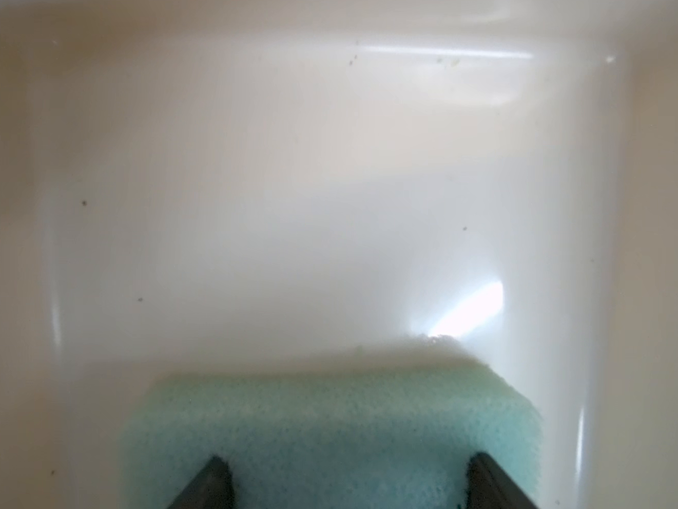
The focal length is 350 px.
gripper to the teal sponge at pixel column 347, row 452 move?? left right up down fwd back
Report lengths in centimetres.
0.1 left, 0.9 up and 0.1 back
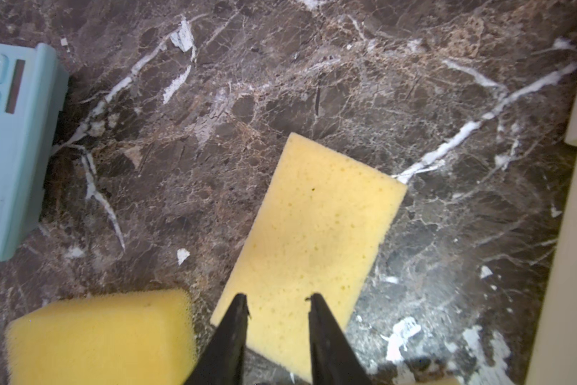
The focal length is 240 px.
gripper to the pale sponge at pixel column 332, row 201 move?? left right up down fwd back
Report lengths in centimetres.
2.9 right, 1.6 up and 4.6 forward
